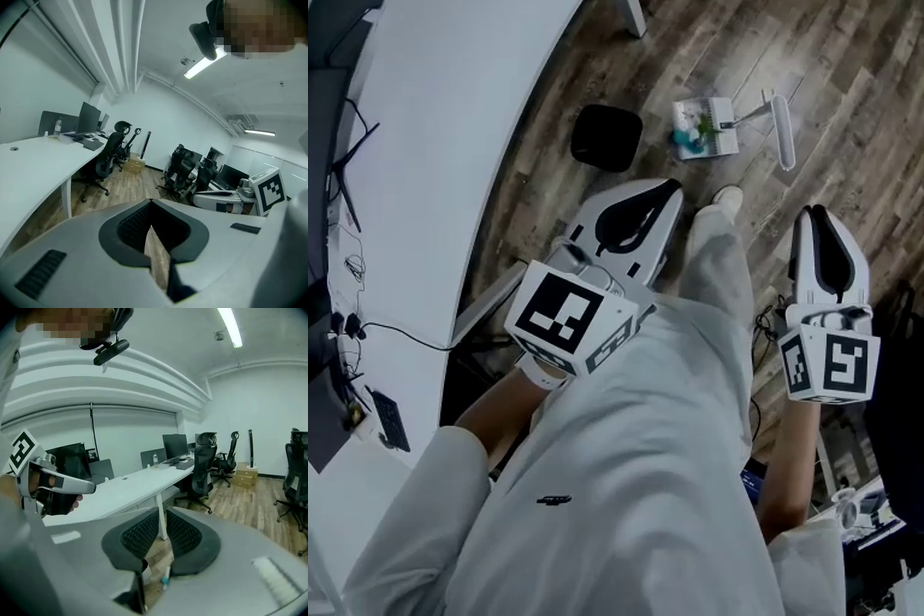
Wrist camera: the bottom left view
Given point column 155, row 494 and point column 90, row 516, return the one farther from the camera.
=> point column 155, row 494
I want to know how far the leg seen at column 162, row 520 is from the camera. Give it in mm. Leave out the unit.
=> 812
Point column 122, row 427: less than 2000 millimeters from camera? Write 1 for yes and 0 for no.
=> 1
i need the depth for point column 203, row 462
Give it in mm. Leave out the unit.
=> 1031
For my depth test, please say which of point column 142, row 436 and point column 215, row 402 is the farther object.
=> point column 215, row 402
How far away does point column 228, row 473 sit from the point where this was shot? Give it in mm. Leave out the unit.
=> 1968
